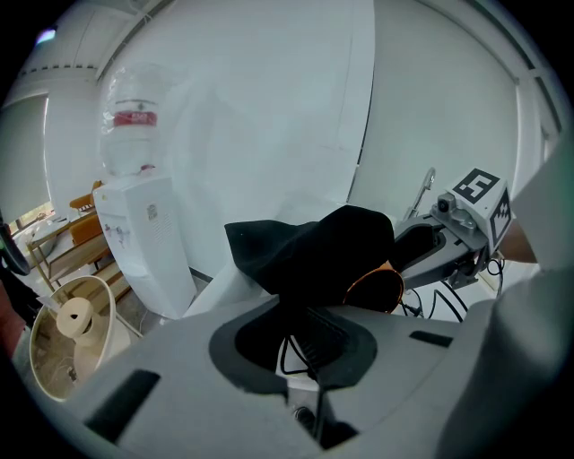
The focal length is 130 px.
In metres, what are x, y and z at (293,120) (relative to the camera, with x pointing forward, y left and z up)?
(0.423, -0.026, 0.399)

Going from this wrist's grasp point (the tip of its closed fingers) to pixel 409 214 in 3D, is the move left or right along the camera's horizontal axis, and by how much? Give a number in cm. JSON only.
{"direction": "right", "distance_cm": 45.0}

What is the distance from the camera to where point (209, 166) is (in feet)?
1.863

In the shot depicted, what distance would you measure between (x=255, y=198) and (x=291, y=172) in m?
0.198

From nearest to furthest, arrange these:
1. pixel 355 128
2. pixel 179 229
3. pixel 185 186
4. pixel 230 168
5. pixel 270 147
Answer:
pixel 355 128 → pixel 270 147 → pixel 230 168 → pixel 185 186 → pixel 179 229

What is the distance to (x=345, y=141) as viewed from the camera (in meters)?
0.413

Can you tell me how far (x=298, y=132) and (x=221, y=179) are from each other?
1.300 ft

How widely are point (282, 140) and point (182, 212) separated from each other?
727 millimetres

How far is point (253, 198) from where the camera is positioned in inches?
22.98

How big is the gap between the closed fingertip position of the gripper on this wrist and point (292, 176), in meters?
0.474

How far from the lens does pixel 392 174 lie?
532mm

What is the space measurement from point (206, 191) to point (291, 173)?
44.9 cm

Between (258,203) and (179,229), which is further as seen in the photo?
(179,229)

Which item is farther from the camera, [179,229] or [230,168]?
[179,229]

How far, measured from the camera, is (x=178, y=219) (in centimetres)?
76.0

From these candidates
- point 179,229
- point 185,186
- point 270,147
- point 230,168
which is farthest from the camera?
point 179,229

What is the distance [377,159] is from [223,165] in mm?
712

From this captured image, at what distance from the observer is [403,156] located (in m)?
0.484

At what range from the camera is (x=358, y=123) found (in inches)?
14.77

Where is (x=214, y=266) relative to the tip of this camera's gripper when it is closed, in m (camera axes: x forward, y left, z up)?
(0.739, 0.501, -0.213)

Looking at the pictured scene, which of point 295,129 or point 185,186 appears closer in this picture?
point 295,129

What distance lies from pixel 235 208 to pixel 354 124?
61.2 cm

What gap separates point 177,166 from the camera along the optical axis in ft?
1.985

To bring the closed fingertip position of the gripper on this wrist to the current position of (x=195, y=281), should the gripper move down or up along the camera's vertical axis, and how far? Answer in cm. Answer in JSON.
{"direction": "down", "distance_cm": 40.3}

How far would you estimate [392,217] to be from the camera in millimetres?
490

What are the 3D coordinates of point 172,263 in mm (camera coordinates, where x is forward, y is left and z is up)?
(619, 643, -198)

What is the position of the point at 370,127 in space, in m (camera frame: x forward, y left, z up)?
(0.477, -0.387, 0.462)
